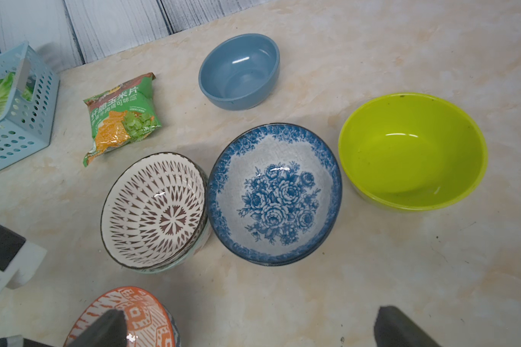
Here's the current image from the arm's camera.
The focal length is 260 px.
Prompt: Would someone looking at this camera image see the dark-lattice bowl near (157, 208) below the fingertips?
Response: No.

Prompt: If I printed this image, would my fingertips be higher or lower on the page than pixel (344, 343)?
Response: In the image, the fingertips appear higher than pixel (344, 343).

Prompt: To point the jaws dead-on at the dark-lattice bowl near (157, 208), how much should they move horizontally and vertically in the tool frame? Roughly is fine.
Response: It's 0.10 metres to the left and 0.08 metres down in the gripper's frame.

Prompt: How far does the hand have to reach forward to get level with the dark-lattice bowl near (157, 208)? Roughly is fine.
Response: Roughly 0.17 metres ahead of the tips.

